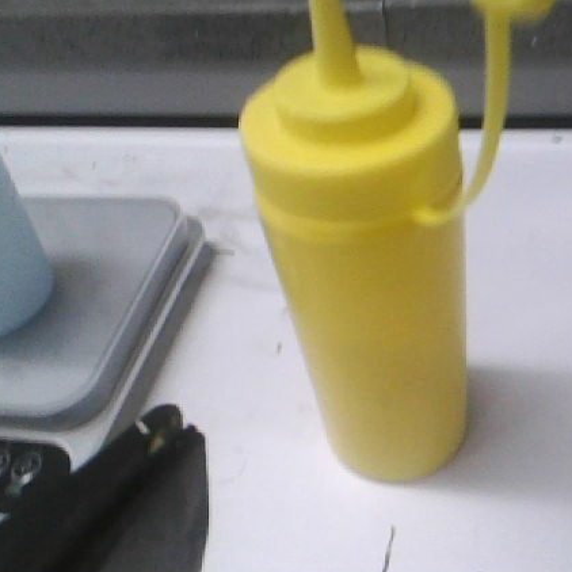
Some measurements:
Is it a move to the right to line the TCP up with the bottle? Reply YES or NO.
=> NO.
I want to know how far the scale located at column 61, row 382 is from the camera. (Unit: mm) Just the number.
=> 285
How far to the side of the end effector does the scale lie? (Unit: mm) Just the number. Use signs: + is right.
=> -138
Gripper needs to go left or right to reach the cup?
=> left
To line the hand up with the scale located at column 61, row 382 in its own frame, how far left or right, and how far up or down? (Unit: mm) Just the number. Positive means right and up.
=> (-138, -76)
